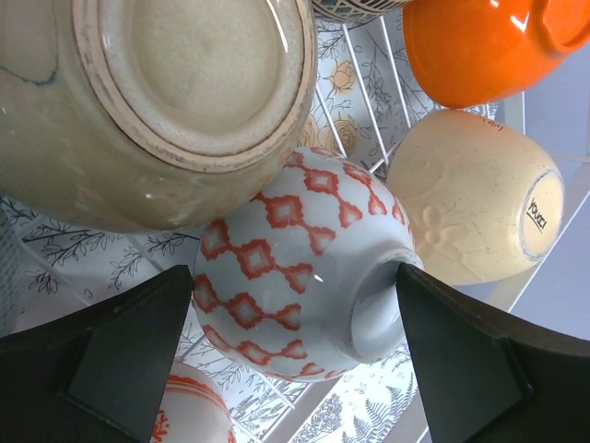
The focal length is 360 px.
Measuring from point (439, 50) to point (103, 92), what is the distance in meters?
0.156

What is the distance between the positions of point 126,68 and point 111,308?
0.061m

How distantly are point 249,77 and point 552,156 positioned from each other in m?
0.381

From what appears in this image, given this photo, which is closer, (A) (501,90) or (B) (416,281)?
(B) (416,281)

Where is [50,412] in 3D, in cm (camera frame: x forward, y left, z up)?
(6.6, 4.5, -3.4)

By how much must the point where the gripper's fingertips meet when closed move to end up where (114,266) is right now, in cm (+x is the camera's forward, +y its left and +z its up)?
(2.7, 8.7, -0.1)

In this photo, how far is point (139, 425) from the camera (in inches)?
4.01

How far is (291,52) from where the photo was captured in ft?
0.281

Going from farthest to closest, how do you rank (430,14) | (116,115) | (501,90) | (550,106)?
(550,106), (501,90), (430,14), (116,115)

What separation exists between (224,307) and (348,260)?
49mm

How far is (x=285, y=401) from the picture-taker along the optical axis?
0.281m

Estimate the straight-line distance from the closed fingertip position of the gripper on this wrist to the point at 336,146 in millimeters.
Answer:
120

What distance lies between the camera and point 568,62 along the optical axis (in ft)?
1.127

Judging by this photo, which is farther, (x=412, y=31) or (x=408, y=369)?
(x=408, y=369)

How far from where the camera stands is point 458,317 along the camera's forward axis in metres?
0.091

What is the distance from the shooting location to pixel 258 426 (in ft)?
0.889

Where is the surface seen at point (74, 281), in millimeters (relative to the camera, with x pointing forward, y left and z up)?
(167, 103, -26)

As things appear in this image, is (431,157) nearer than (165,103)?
No

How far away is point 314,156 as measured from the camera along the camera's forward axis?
0.151m

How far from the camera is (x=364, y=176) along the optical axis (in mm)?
151

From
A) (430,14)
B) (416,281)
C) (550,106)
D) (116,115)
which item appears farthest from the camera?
(550,106)

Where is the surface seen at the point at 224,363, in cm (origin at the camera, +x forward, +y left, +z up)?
(23.4, 4.6, -8.9)

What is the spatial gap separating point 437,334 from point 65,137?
0.342 ft

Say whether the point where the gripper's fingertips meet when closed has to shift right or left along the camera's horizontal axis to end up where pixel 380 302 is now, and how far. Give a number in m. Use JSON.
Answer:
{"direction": "right", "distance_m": 0.034}

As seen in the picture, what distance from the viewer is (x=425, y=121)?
0.673ft

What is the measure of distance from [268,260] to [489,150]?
4.99 inches

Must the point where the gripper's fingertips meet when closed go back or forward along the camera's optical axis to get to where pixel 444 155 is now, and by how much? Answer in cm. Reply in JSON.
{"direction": "forward", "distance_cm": 3.3}
